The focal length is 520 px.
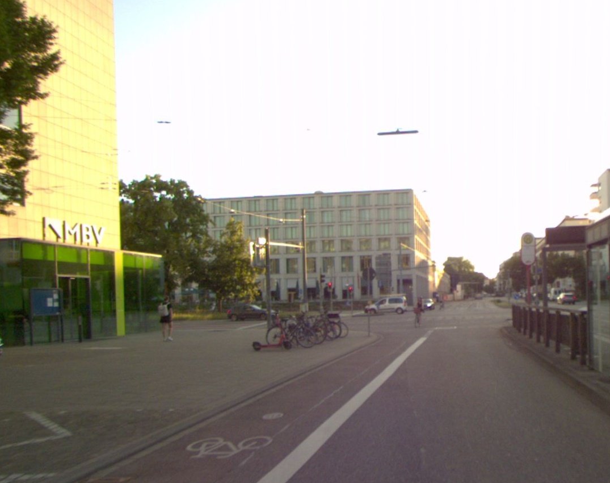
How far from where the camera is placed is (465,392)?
8296 millimetres

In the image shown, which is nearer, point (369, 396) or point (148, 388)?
point (369, 396)

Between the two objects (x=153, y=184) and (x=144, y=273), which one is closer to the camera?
(x=144, y=273)

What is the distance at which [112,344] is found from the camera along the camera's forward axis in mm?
21071

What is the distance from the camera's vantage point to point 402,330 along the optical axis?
25789 mm

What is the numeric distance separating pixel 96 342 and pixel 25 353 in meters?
3.31

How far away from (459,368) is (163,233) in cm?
5637

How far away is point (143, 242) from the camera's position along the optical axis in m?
70.6

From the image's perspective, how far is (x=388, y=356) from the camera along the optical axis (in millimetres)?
14289

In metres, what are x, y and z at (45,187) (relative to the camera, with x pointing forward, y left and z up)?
(28.43, 11.74, 2.28)

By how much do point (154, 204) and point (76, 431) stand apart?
61.6m

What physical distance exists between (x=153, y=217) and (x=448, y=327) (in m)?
43.8

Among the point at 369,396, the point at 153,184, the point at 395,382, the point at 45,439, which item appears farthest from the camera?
the point at 153,184

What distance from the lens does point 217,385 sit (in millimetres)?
10477

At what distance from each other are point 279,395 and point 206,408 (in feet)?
4.47

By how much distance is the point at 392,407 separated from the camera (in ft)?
24.7

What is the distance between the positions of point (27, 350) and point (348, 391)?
13.9 meters

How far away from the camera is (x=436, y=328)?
25.8 m

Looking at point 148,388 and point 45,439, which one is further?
point 148,388

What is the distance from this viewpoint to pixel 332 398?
866 centimetres

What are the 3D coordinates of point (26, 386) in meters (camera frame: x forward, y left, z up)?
(11.15, 5.17, -2.87)

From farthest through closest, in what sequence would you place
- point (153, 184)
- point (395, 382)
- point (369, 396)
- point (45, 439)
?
point (153, 184) → point (395, 382) → point (369, 396) → point (45, 439)

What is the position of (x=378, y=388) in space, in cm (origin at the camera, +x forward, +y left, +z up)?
(933, -141, -273)
